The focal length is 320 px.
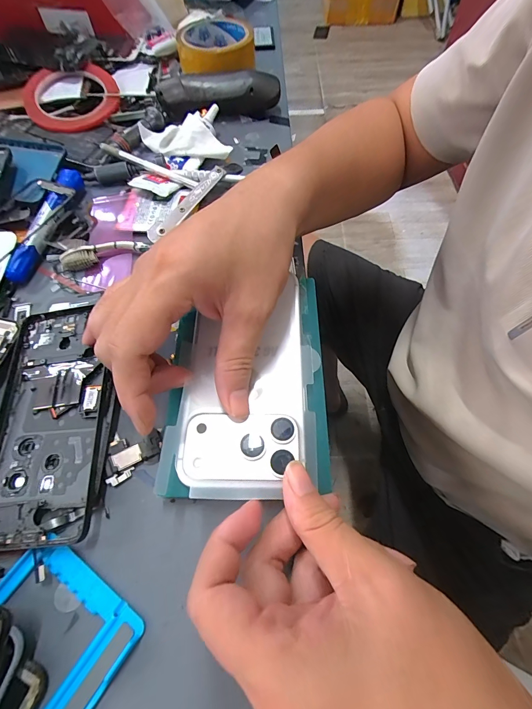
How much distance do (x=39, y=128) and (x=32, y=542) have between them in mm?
436

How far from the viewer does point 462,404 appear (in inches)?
11.70

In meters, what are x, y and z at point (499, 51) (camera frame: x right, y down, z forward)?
(0.165, -0.215, 0.230)

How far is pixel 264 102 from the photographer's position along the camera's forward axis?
38.2 centimetres

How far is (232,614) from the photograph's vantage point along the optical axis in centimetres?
13.0

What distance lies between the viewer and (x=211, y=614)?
13.1 centimetres

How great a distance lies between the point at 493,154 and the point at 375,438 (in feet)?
2.627

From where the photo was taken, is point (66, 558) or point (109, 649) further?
point (66, 558)

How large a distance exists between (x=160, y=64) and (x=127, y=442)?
1.657ft

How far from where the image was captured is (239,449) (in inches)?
7.62

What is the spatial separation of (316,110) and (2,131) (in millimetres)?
1747

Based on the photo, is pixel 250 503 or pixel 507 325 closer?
pixel 250 503

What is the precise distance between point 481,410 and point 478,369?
0.043 meters

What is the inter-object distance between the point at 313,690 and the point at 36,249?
1.174 feet

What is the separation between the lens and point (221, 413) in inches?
8.16

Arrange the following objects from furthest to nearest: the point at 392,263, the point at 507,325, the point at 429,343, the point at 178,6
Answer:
the point at 392,263, the point at 178,6, the point at 429,343, the point at 507,325

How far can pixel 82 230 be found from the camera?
0.313 meters

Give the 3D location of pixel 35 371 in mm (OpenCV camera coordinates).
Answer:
(-172, 13, 242)

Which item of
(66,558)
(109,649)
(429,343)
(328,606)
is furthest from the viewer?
(429,343)

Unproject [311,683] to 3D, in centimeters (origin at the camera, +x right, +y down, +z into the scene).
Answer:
(1.6, 11.3, 11.1)

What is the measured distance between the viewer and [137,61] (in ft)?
1.442

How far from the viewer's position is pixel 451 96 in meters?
0.264

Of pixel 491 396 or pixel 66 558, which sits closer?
pixel 66 558
